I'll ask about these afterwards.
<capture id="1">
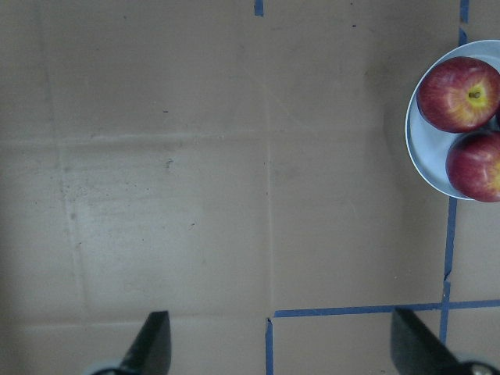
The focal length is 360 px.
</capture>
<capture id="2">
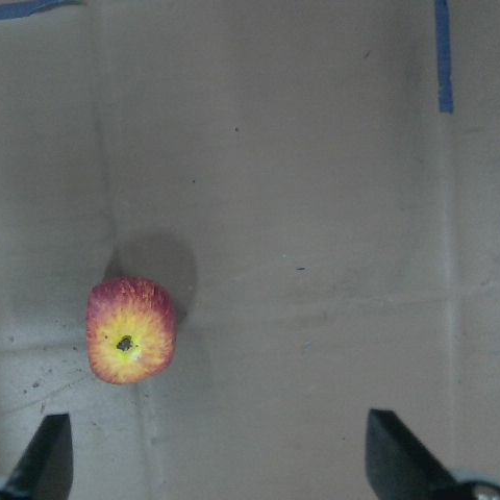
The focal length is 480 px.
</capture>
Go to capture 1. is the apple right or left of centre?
Right.
